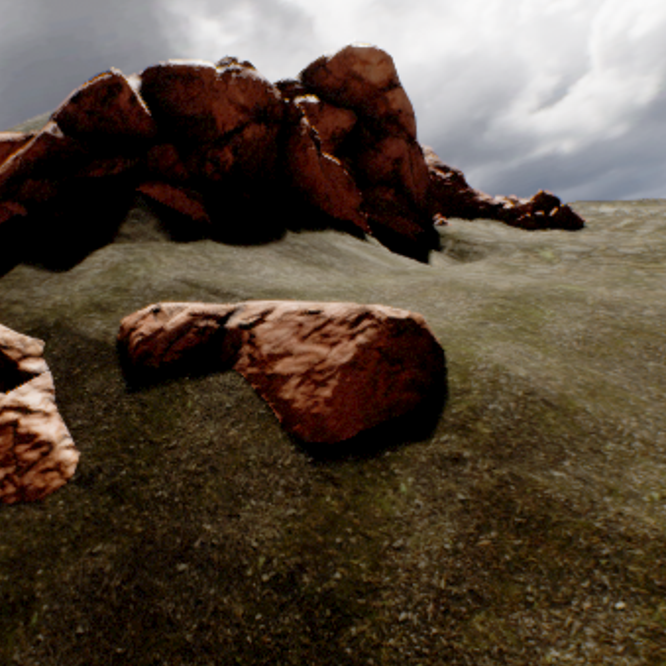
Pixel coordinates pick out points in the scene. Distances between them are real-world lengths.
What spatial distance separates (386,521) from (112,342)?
561cm

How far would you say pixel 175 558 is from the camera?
261 inches

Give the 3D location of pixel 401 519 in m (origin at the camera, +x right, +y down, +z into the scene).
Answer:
(0.69, 1.97, 6.69)

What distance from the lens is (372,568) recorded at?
622cm

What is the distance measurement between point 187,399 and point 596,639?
552 cm

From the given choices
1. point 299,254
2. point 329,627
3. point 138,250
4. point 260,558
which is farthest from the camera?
point 299,254

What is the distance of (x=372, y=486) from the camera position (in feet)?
23.3

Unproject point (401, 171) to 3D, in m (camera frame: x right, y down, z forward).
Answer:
(2.71, -6.73, 27.22)

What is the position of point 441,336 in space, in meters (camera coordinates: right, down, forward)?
(1.57, 0.07, 9.82)

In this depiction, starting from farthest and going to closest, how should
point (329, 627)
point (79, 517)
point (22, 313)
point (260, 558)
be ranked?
point (22, 313), point (79, 517), point (260, 558), point (329, 627)

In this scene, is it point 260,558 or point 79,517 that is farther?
point 79,517

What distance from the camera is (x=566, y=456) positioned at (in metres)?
7.61

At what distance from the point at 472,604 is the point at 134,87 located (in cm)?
1653

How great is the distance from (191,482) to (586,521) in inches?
171

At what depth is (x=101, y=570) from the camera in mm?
6660

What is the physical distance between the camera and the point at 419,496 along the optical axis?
22.8 ft

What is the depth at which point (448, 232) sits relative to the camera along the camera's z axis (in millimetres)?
25169

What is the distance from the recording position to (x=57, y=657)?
5988mm

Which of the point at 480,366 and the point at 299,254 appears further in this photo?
the point at 299,254

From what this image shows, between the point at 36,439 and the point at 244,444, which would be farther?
the point at 36,439

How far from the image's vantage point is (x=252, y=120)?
1758cm

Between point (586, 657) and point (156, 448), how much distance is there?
17.2ft

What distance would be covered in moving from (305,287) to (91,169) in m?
7.29
